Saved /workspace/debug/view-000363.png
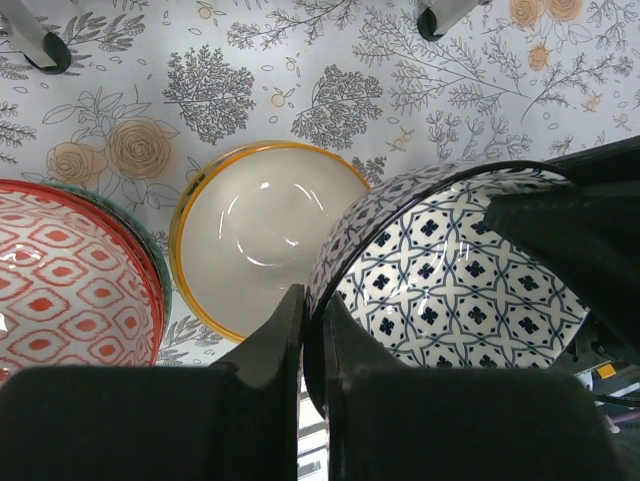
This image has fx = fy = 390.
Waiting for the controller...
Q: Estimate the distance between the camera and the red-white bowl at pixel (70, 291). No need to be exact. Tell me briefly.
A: Around 8 inches.
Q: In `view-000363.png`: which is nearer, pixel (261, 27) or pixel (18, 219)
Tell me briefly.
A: Pixel (18, 219) is the nearer one.
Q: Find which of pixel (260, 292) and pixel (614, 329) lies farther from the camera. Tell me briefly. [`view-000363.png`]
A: Pixel (260, 292) lies farther out.
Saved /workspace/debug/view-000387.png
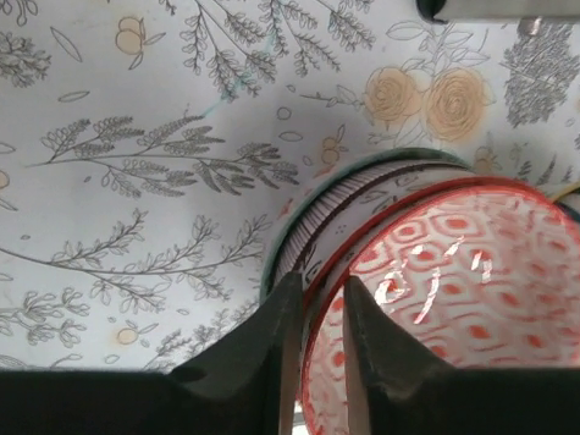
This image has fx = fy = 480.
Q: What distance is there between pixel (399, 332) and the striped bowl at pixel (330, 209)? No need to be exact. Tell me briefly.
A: My estimate is 3 inches.
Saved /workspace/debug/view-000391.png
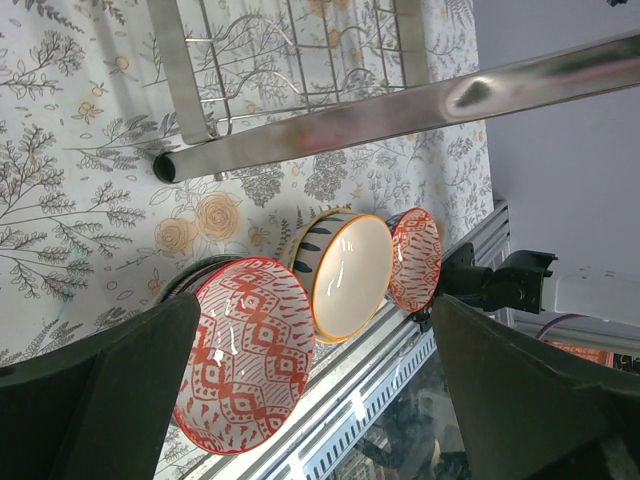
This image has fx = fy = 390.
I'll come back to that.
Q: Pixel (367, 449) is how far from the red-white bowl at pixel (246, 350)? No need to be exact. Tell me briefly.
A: Around 11 inches.
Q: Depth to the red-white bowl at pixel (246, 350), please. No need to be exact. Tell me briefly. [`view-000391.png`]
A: I'd say 11 inches.
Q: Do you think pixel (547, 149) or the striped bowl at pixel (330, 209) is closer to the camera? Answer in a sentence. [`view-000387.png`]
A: The striped bowl at pixel (330, 209) is closer to the camera.
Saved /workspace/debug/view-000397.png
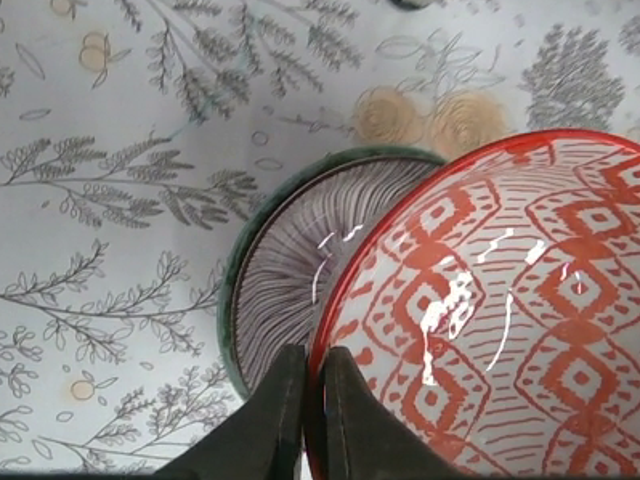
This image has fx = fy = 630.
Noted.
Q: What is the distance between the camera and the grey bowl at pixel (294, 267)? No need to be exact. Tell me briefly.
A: 9 inches, roughly.
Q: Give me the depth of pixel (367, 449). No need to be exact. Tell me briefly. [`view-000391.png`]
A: Roughly 19 inches.
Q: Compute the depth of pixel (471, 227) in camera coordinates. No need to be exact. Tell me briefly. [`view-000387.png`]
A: About 7 inches from the camera.
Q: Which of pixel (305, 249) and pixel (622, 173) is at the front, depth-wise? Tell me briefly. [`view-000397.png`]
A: Pretty sure it's pixel (622, 173).
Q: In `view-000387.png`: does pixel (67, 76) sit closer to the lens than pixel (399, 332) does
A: No.
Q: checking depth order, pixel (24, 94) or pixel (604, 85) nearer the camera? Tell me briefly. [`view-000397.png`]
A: Pixel (24, 94), I think.
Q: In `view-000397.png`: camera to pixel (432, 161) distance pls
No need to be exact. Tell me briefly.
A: I'd estimate 8 inches.
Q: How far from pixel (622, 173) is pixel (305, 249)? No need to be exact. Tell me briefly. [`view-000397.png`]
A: It's about 4 inches.
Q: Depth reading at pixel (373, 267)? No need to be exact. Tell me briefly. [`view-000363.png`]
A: Maybe 6 inches.
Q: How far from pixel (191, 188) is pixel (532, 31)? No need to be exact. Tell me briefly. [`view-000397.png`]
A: roughly 7 inches
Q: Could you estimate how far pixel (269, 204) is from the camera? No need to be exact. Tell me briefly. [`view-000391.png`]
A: It's 14 inches away.
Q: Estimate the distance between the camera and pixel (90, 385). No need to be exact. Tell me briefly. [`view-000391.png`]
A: About 3 inches.
